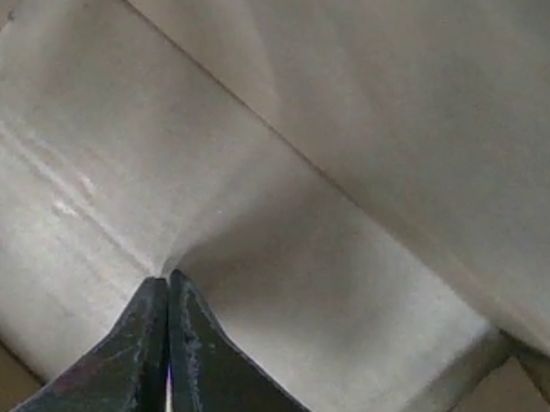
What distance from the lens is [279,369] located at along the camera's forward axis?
0.156 m

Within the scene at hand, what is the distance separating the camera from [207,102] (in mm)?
150

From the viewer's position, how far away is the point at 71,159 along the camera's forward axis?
0.154 m

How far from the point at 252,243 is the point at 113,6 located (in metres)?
0.059

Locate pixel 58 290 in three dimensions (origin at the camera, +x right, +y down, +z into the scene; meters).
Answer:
(-0.050, 0.019, 0.159)

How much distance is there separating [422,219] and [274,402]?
6.0 cm

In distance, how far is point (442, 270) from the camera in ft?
0.479

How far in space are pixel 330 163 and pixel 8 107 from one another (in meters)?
0.073

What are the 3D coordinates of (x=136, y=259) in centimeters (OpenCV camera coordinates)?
(-3.1, 1.2, 15.6)

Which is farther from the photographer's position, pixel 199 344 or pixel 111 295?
pixel 111 295

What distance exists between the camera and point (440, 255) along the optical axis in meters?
0.140

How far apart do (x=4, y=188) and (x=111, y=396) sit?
0.092 metres

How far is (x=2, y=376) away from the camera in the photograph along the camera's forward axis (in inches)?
6.13

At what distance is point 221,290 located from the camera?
0.510 feet

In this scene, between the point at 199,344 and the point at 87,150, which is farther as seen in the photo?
the point at 87,150

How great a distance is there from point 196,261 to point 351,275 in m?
0.033

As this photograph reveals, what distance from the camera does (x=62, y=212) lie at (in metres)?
0.156

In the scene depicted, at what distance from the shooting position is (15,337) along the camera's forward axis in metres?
0.162

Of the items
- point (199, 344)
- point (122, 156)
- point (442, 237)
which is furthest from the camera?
point (122, 156)

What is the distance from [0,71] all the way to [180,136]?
4.4 centimetres

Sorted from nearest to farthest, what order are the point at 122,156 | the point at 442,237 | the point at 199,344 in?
the point at 199,344 < the point at 442,237 < the point at 122,156

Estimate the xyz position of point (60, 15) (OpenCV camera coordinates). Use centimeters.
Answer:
(-4.7, -4.2, 15.0)
